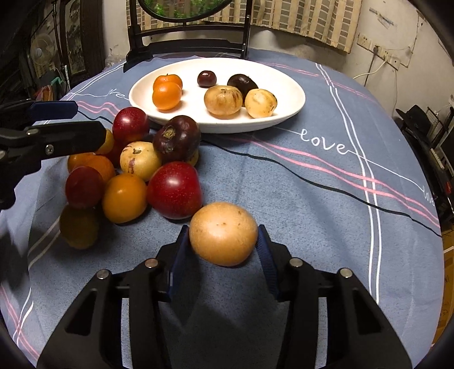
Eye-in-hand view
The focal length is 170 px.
**If a sensor reports each object's distance from the lens in meters, which reading would be higher, the tan round fruit at (223, 231) or the orange at (166, 96)?**
the orange

**Relative to the orange at (166, 96), does the red fruit at (174, 191) belong to the background or the foreground of the shot?**
the foreground

